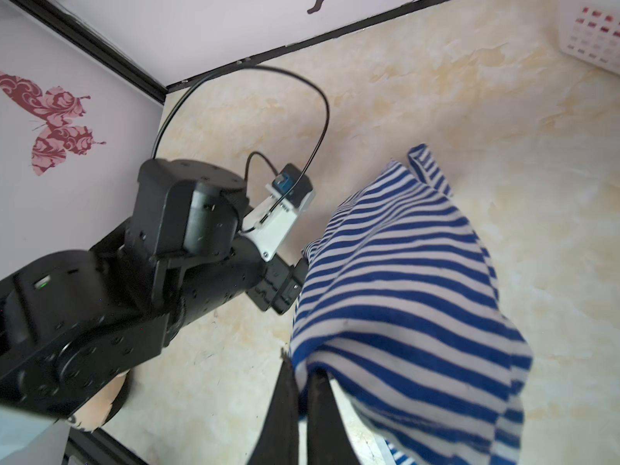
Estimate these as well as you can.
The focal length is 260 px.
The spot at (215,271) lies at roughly 9.2 inches from the camera.
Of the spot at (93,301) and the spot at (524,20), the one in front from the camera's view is the spot at (93,301).
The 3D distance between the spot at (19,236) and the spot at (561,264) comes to 32.1 inches.
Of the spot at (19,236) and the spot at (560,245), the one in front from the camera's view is the spot at (560,245).
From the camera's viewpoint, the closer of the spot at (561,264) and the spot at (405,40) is the spot at (561,264).
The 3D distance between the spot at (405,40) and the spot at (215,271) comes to 15.9 inches.
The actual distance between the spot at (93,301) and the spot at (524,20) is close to 20.2 inches.
